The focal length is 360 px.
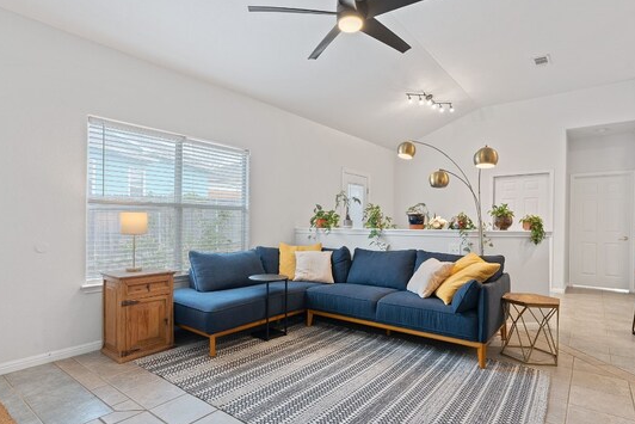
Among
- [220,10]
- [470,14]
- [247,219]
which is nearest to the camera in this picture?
[220,10]

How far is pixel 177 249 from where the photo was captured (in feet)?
13.0

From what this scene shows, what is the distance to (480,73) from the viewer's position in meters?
5.32

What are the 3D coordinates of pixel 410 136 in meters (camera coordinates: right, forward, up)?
(1.87, 7.30, 1.50)

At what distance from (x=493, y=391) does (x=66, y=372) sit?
3211 millimetres

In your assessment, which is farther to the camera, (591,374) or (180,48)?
(180,48)

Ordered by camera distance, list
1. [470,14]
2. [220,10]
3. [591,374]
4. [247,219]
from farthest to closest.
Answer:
[247,219] → [470,14] → [220,10] → [591,374]

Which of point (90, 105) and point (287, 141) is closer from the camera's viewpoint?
point (90, 105)

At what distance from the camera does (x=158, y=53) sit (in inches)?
143

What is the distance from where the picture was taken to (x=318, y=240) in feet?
16.8

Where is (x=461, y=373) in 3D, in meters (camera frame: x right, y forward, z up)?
(1.13, 2.75, -1.27)

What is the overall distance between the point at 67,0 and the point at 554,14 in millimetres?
4531

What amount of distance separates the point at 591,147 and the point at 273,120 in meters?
5.62

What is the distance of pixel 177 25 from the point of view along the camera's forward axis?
3318mm

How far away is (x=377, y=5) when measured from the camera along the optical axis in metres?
2.31

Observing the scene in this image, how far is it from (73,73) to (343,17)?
243 centimetres

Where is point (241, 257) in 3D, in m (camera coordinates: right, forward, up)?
(-0.85, 4.09, -0.52)

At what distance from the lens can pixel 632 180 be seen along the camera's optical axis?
5.94 meters

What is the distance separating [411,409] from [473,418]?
0.37 metres

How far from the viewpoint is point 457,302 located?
2.91m

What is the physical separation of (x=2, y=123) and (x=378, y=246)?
378cm

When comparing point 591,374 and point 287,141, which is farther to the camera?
point 287,141

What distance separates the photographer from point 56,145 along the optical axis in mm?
3137
